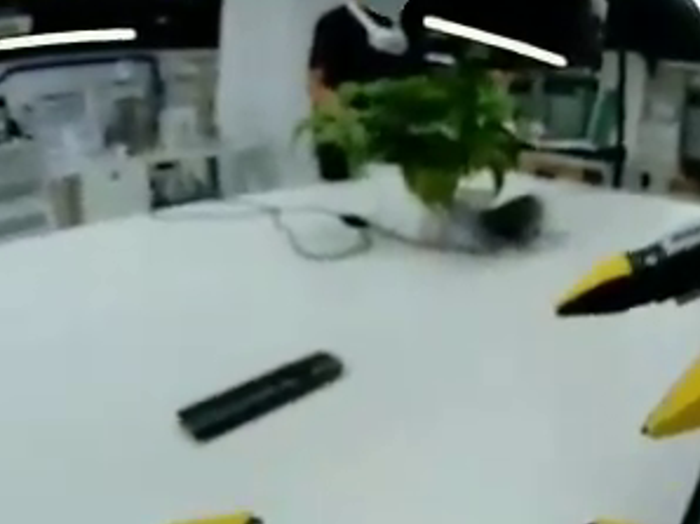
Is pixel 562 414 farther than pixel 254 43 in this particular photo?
No

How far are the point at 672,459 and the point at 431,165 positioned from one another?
0.58 metres

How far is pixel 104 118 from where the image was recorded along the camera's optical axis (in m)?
3.45

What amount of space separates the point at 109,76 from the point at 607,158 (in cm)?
351.6

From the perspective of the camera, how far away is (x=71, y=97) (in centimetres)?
324.6

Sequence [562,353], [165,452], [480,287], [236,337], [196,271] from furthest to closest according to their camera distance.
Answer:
[196,271]
[480,287]
[236,337]
[562,353]
[165,452]

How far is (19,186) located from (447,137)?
7.995ft

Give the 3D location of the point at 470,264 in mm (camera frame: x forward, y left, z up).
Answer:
(721, -179, -4)

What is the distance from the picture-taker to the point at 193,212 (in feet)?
3.69

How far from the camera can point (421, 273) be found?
0.69 m

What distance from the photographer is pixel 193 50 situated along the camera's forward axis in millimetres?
3924

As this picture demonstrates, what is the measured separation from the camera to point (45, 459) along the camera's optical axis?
0.979ft

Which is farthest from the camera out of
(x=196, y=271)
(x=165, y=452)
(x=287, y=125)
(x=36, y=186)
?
(x=287, y=125)

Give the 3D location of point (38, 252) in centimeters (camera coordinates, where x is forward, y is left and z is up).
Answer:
(82.1, 60.5, 2.2)

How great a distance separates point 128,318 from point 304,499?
14.18 inches

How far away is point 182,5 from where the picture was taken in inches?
150.78

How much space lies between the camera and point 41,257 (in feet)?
2.59

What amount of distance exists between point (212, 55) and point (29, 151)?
214.1 centimetres

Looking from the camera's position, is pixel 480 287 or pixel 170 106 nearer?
pixel 480 287

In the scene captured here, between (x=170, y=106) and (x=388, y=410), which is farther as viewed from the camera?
(x=170, y=106)

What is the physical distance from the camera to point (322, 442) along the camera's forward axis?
1.104 feet

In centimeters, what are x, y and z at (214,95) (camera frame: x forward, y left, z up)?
(389.7, 116.2, 138.0)

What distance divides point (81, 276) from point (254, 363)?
417 mm
